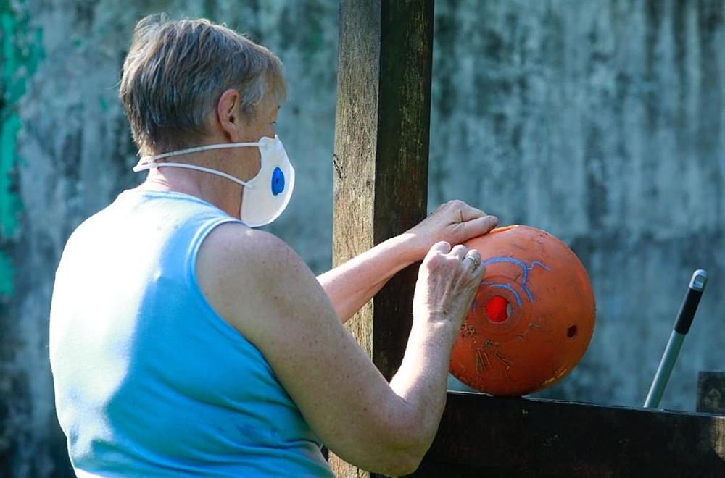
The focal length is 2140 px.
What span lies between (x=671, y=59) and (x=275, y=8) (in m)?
3.47

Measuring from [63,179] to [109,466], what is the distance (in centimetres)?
1062

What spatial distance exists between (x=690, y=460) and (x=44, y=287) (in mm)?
9826

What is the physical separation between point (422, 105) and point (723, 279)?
11458mm

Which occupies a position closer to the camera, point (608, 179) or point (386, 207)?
point (386, 207)

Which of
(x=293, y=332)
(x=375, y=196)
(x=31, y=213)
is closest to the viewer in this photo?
(x=293, y=332)

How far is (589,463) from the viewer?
5375mm

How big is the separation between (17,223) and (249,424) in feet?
34.9

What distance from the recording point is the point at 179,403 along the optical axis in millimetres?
4004

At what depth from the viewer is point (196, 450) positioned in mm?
4027

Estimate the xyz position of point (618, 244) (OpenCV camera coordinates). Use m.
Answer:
(1.99, 0.04, 16.69)

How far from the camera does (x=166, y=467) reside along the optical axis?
402cm

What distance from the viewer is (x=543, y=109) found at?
54.2 feet

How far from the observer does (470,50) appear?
1631 cm

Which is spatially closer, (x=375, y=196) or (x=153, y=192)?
(x=153, y=192)

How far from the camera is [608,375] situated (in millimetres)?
16562

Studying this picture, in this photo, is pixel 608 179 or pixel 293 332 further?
pixel 608 179

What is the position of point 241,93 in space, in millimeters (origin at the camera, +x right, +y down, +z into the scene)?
(-255, -305, 4500)

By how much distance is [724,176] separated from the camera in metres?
17.0

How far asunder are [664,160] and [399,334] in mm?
11393

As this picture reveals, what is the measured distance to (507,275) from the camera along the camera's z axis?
5281mm

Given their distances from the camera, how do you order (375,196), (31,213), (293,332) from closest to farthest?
(293,332)
(375,196)
(31,213)

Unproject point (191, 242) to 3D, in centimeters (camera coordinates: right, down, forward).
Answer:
(-32, 1, 402)
